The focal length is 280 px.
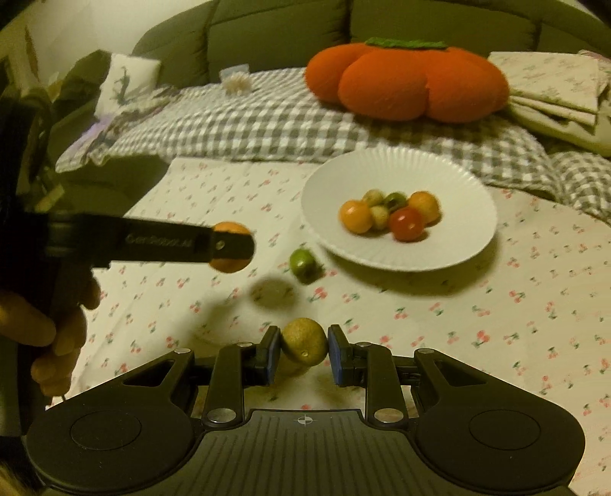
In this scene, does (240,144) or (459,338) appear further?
(240,144)

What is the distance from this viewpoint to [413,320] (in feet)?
0.733

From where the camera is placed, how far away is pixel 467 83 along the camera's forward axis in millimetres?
280

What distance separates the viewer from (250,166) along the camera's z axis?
17.38 inches

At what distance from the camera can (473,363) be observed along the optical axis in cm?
18.7

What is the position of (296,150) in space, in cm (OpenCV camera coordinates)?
(-1.5, -17.2, 41.1)

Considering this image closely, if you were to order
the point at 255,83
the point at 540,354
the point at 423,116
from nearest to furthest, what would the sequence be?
the point at 540,354 → the point at 423,116 → the point at 255,83

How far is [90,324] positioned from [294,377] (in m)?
0.265

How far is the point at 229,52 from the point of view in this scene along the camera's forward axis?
815mm

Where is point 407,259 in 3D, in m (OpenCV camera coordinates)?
(0.087, -0.004, 0.236)

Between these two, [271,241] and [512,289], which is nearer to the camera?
[512,289]

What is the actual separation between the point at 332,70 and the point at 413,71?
120 millimetres

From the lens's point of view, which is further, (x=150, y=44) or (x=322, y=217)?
(x=150, y=44)

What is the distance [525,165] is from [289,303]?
0.368 meters

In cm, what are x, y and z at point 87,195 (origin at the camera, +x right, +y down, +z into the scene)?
(-92.2, -28.7, 92.0)

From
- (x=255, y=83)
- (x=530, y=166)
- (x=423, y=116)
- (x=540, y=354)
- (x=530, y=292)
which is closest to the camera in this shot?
(x=540, y=354)

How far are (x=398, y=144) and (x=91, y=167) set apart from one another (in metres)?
0.915

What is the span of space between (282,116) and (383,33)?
541 millimetres

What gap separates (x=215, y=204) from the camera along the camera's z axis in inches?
15.21

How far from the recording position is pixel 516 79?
0.366 metres

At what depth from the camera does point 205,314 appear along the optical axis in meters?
0.263

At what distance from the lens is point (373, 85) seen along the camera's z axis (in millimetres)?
318

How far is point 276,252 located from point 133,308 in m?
0.178
